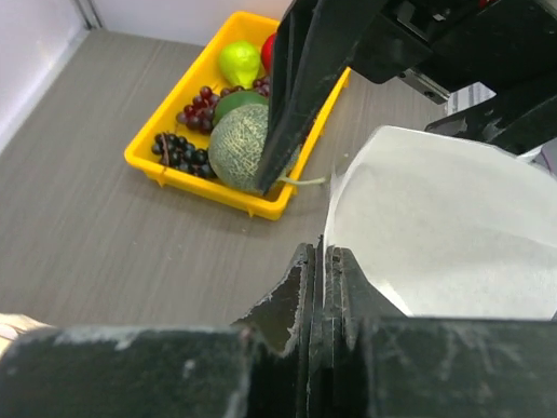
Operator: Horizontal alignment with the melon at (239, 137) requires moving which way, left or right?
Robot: I'm going with left.
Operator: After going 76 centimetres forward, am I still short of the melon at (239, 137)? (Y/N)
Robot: N
